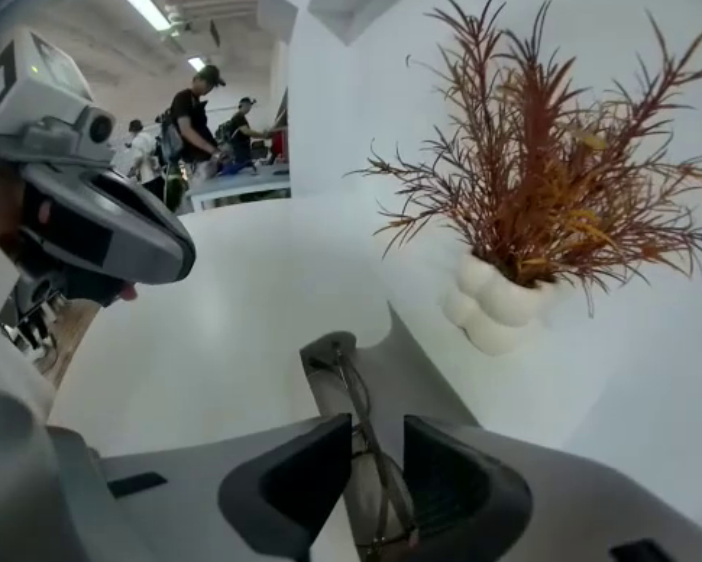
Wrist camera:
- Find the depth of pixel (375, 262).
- around 12.8 inches
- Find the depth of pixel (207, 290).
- around 10.8 inches
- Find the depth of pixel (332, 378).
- around 6.3 inches
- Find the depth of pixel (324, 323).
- around 8.7 inches
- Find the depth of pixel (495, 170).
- around 5.6 inches
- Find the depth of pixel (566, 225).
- around 3.7 inches
